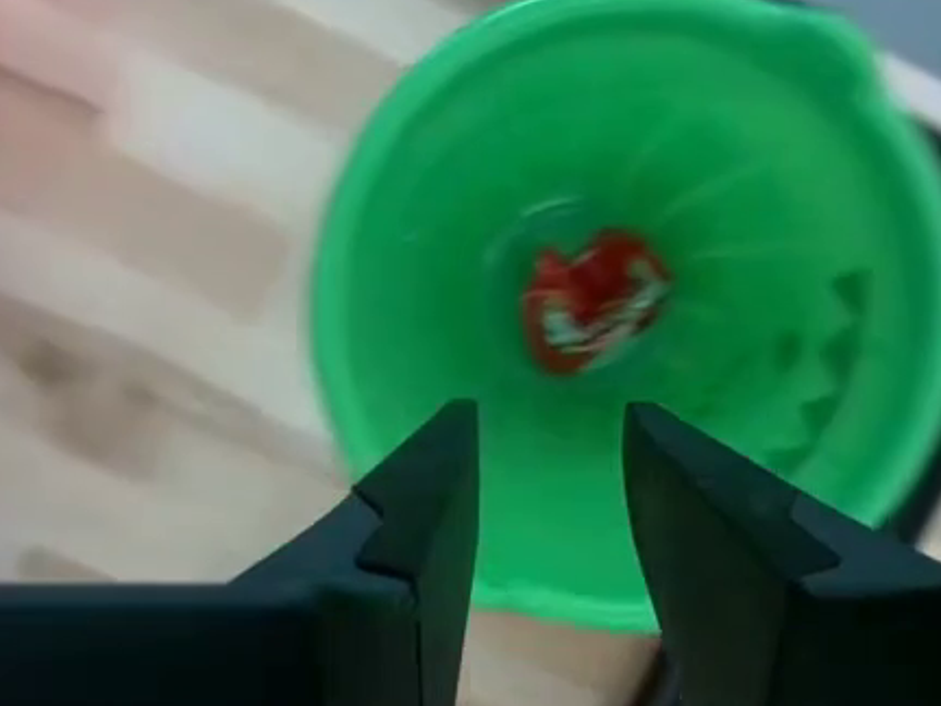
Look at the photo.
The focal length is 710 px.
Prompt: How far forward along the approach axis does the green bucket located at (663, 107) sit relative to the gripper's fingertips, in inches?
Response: It's 5.7 in.

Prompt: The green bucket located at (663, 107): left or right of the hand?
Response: That's right.

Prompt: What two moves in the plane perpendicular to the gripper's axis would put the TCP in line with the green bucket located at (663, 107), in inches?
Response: Go 1.6 in right and 1.6 in up.

